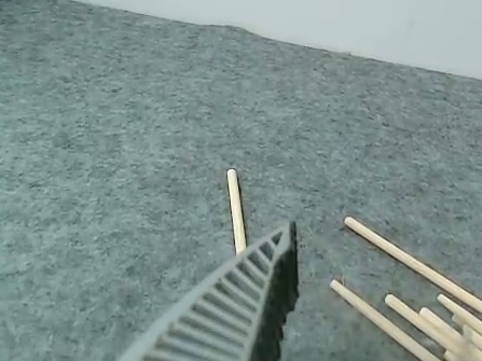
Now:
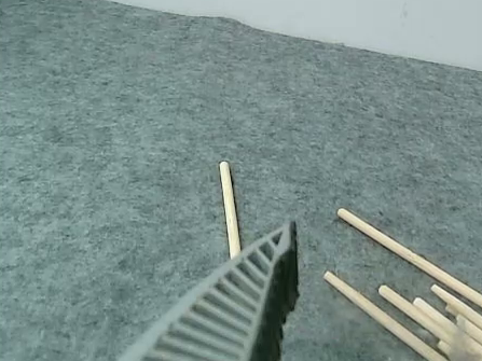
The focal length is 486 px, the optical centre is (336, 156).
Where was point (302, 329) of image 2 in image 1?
[308, 337]
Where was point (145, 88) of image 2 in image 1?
[153, 96]
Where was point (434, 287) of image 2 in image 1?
[440, 296]
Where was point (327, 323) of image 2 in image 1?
[333, 332]
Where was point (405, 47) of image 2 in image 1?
[412, 57]
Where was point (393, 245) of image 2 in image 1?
[399, 254]
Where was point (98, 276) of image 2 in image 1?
[106, 282]
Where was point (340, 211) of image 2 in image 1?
[347, 220]
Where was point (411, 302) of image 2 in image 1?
[417, 311]
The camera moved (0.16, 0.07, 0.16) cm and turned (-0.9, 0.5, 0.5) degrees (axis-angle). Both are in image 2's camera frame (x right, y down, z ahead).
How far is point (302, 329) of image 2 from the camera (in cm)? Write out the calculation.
Match in image 1: (308, 337)
Lens distortion: small
Corrected for the turn = (308, 337) rotated by (0.9, -0.5, -0.5) degrees = (305, 329)
Parallax in x = 305 − 302 = 3 px, too small to triangulate
Depth by eye ≈ 22.8 cm
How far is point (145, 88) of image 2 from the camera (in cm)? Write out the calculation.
Match in image 1: (153, 96)
Lens distortion: small
Corrected for the turn = (153, 96) rotated by (0.9, -0.5, -0.5) degrees = (147, 90)
Parallax in x = 147 − 145 = 2 px, too small to triangulate
Depth by eye ≈ 34.9 cm
